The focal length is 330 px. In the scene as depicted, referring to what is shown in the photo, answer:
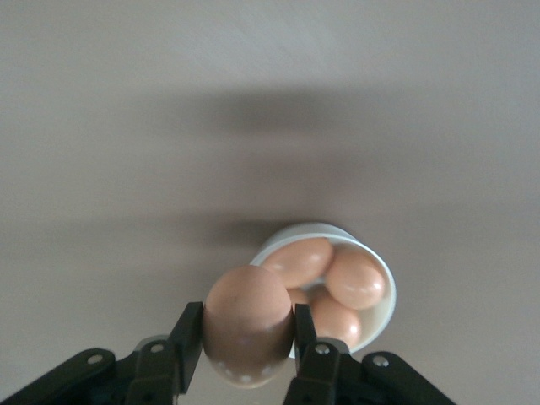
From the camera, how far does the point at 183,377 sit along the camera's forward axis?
0.404 feet

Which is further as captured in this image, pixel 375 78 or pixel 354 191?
pixel 354 191

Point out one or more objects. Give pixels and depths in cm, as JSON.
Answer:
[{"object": "egg", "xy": [247, 326], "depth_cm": 14.0}]

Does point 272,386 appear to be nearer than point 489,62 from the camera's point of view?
No

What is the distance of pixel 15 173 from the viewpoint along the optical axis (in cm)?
26.5

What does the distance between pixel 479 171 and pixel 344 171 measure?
10.9 centimetres

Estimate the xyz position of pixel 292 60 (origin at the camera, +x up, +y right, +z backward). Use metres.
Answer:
(0.103, 0.015, -0.234)

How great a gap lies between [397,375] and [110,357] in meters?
0.094

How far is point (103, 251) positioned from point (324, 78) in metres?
0.236

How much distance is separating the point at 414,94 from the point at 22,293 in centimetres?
38.6

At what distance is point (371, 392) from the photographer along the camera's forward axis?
101 millimetres

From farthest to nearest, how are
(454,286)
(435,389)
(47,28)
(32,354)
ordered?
(32,354) → (454,286) → (47,28) → (435,389)

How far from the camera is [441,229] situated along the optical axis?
0.912 ft

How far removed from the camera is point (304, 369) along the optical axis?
0.345 feet

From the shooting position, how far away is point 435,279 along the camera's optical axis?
295 mm

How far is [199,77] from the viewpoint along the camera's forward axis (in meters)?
0.239

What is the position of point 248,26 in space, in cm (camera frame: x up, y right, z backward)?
(12.4, -1.7, -22.7)

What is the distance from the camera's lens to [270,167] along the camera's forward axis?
0.261m
